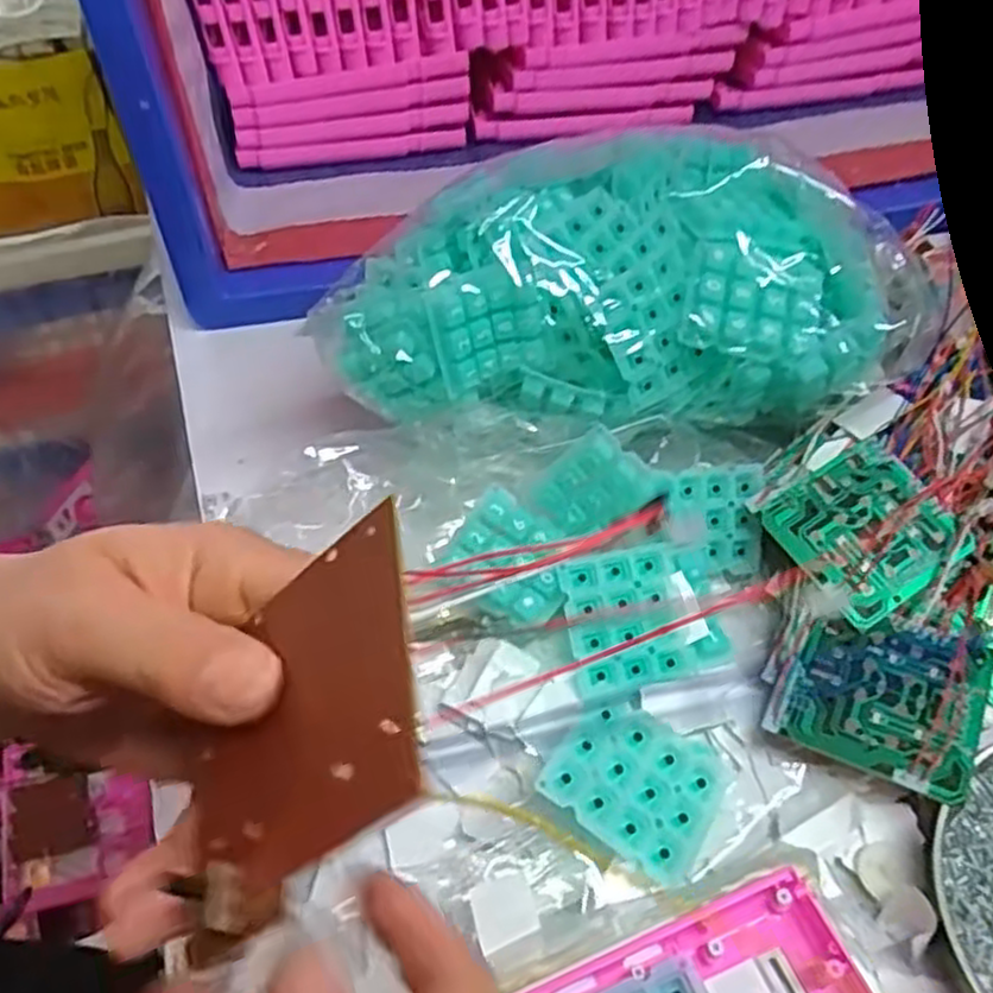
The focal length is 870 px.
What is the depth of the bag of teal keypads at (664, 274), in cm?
41.4
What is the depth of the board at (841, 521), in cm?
38.2
